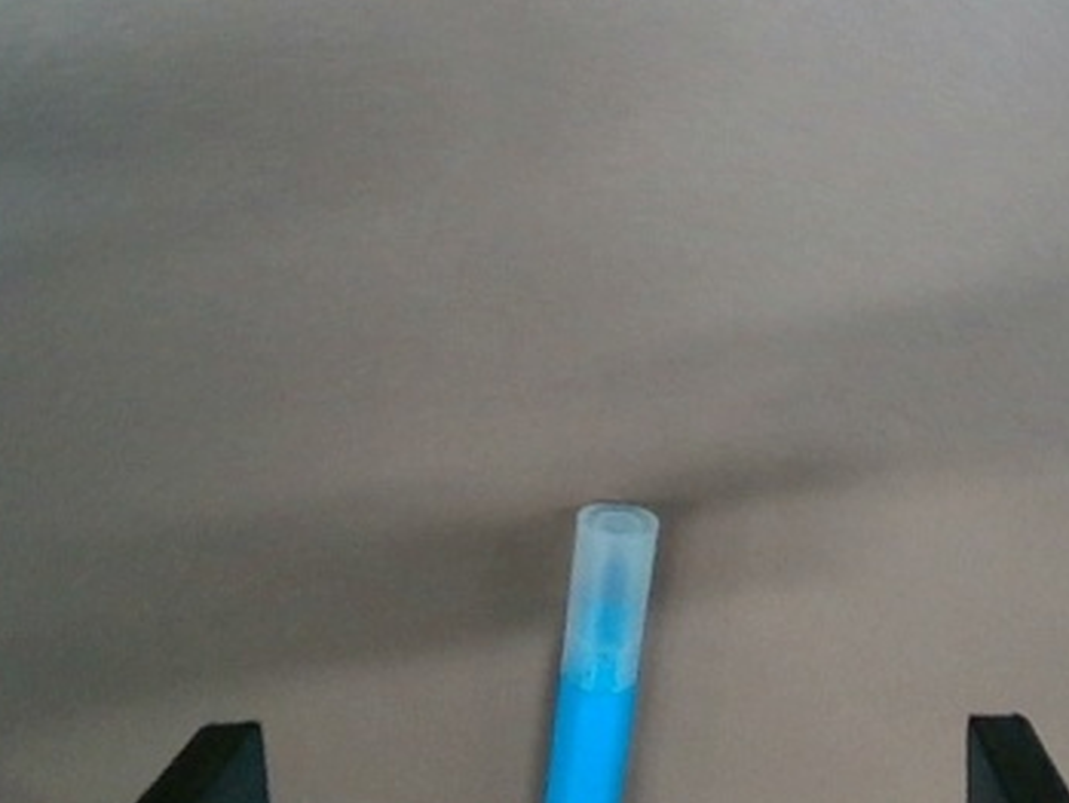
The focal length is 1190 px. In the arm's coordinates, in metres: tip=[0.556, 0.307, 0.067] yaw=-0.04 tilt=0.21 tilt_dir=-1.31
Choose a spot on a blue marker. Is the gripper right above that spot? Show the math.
Blue marker: pixel (617, 534)
Spot straight below the gripper: (614, 523)
Gap right in the picture ≈ 0.001 m
Gap up in the picture ≈ -0.002 m
Picture right, in the arm's axes = (cos(yaw), sin(yaw)) = (cos(-0.04), sin(-0.04)) = (0.999, -0.040)
Picture up, in the arm's axes = (-sin(yaw), cos(yaw)) = (0.040, 0.999)
Move = gap right × picture right + gap up × picture up = 0.001 × (0.999, -0.040) + (-0.002) × (0.040, 0.999) = (0.001, -0.002) m
New position = tip + move = (0.556, 0.307) + (0.001, -0.002) = (0.557, 0.305) m
Distance to move = √(0.001² + (-0.002)²) = 0.002 m
Lined up (within 0.02 m)? 0.002 < 0.02, so yes
